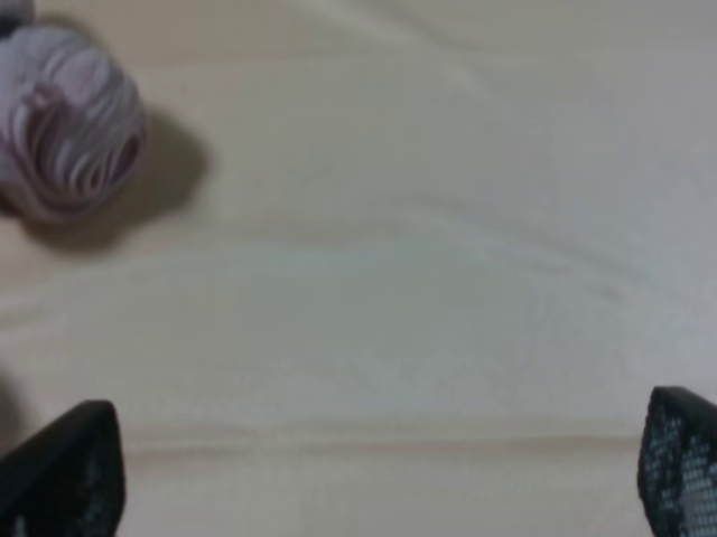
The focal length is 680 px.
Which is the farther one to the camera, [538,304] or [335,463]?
[538,304]

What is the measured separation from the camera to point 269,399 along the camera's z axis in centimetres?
36.3

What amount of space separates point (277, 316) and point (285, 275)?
2.5cm

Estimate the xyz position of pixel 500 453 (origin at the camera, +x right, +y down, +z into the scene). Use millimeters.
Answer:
(72, 96, 356)

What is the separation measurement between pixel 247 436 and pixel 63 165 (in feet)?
0.560

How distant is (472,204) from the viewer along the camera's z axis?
1.380 ft

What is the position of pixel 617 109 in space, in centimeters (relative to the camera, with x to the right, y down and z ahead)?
(17.0, -10.6, 45.6)

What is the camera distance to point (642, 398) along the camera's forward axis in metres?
0.371

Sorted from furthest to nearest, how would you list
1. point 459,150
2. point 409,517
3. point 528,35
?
point 528,35
point 459,150
point 409,517

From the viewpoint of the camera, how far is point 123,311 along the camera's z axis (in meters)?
0.381

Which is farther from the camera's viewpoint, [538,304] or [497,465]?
[538,304]

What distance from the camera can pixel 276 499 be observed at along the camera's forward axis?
342mm

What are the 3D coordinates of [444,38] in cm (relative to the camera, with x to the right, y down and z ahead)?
(5.8, -16.0, 47.6)

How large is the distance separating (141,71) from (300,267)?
0.587 ft

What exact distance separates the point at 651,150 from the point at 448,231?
0.483ft

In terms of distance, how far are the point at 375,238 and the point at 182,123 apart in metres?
0.147

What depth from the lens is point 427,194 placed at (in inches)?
16.62

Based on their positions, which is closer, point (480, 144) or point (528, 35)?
point (480, 144)

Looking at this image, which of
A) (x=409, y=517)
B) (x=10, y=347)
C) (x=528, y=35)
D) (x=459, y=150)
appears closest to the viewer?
(x=409, y=517)

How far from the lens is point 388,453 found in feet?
1.160

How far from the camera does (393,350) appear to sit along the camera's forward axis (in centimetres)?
37.8

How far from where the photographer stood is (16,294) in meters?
0.383

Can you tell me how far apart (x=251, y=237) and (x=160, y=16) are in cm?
18.5
